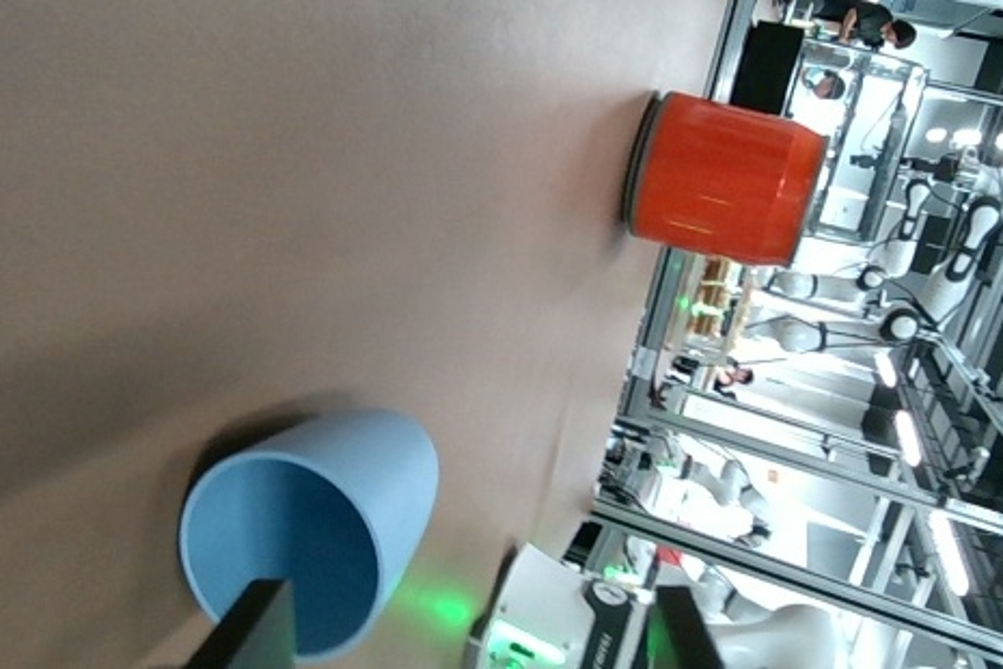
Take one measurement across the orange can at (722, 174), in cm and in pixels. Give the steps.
Real size ≈ 17.4 cm
Edges: (704, 254), (738, 109)
Apparent size = √((738 - 704)² + (254 - 109)²) = 149 px
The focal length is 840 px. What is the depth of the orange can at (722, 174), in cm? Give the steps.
Depth = focal length × real size / apparent size = 840 × 17.4 / 149 = 98.1 cm
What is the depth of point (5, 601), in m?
0.22
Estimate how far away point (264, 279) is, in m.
0.30
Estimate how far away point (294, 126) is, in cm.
29.4
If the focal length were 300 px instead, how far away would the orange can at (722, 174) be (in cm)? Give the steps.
Depth = focal length × real size / apparent size = 300 × 17.4 / 149 = 35.0 cm
